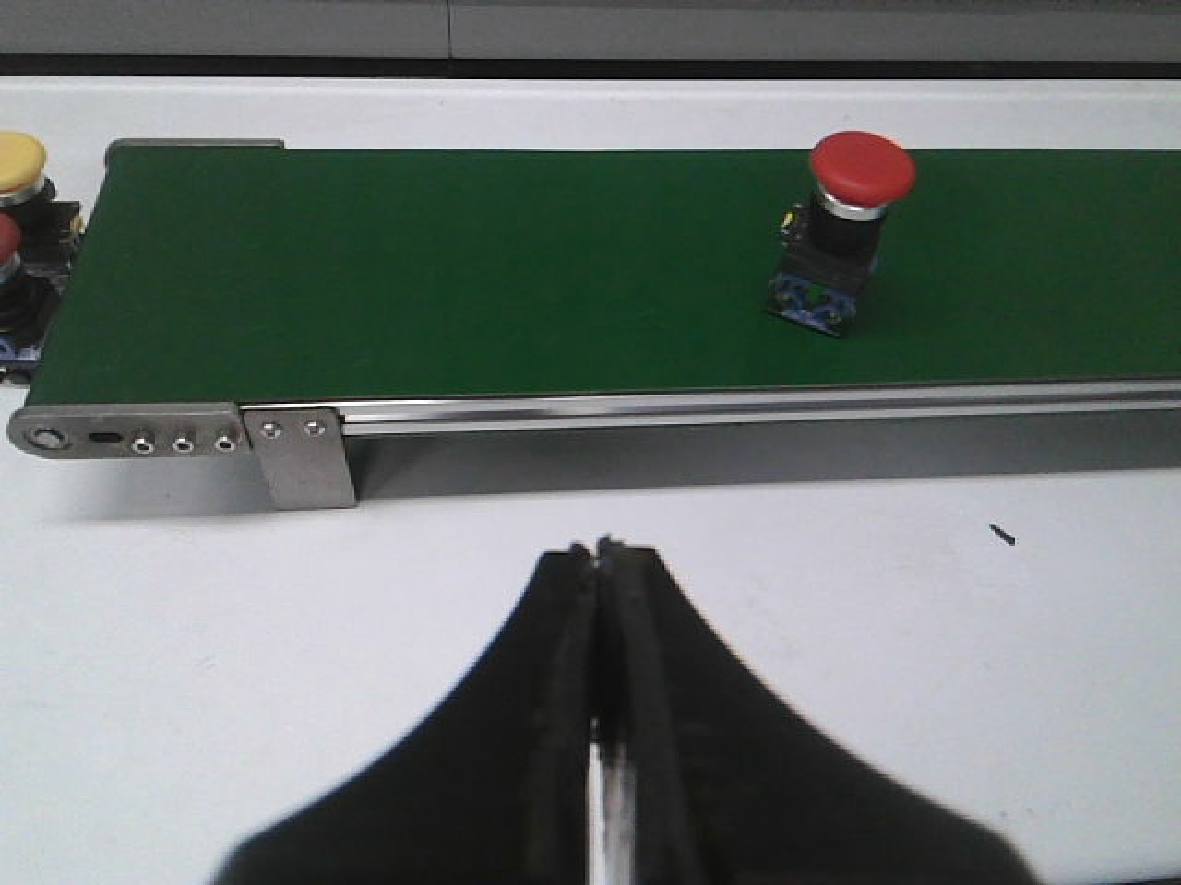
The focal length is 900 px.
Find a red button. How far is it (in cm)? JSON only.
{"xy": [862, 170], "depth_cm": 35.1}
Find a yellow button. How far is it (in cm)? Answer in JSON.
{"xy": [23, 155], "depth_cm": 40.4}
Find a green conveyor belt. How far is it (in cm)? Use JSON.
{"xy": [248, 275], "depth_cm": 38.0}
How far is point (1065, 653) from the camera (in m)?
0.38
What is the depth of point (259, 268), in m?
0.38
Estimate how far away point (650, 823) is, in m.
0.07
